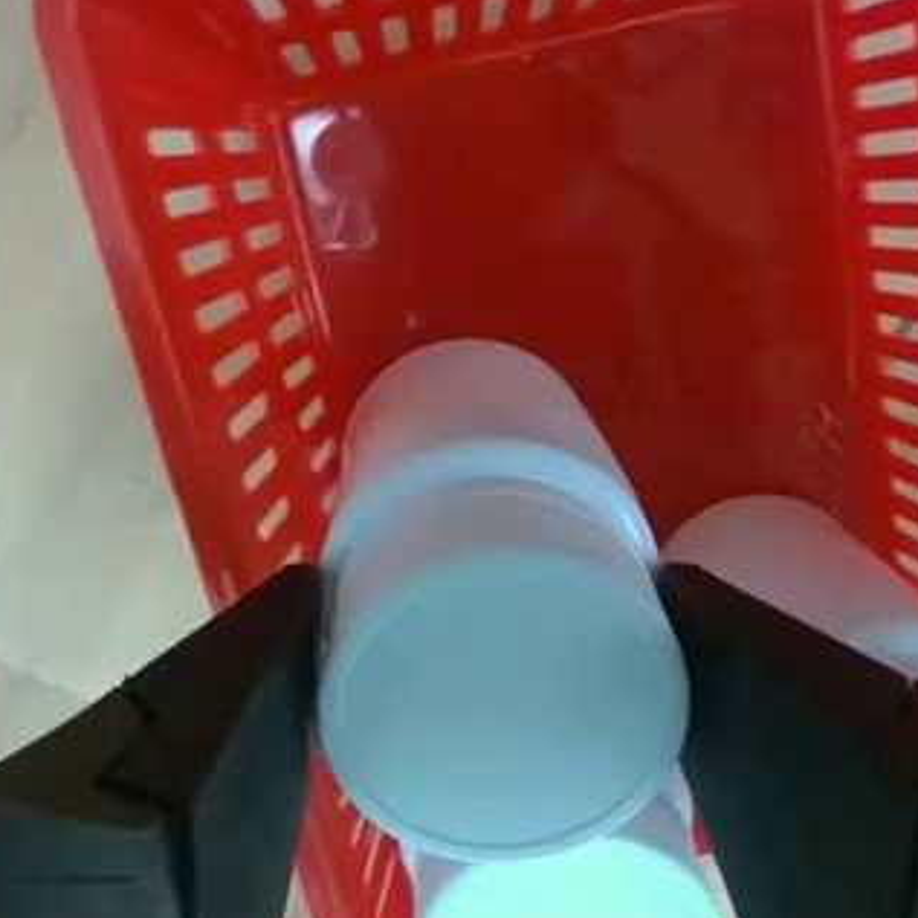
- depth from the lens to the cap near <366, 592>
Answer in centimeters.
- Looks like 9.3cm.
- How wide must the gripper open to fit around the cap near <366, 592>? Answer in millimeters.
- 34mm or so.
